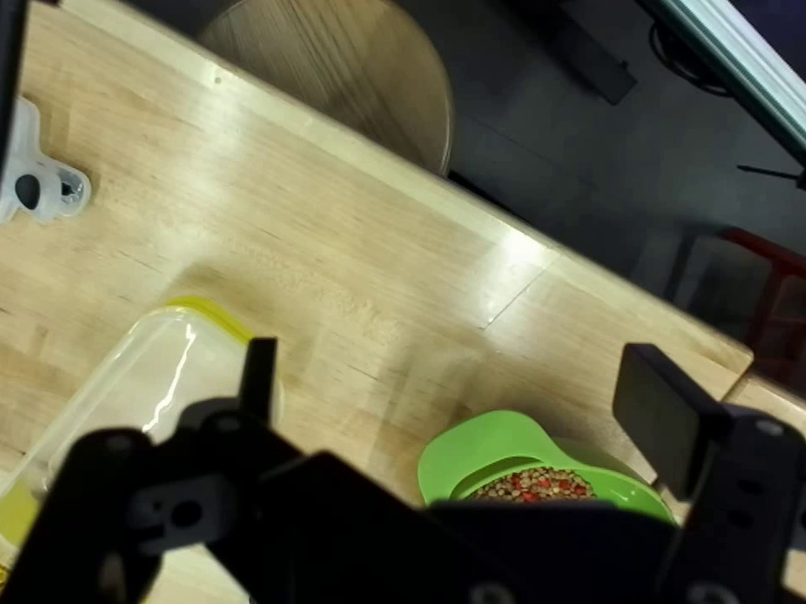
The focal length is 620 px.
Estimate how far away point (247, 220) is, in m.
0.424
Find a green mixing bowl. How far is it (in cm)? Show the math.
Position in the image: (499, 445)
Edges: (422, 453), (631, 470)
Size in pixels = sqrt((631 - 422)^2 + (470 - 453)^2) = 210 px
Real size: about 14.0 cm
Distance from the camera = focal length * real size / size in pixels = 620 * 14.0 / 210 = 41.3 cm
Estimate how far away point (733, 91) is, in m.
0.580
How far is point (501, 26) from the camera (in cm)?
131.5
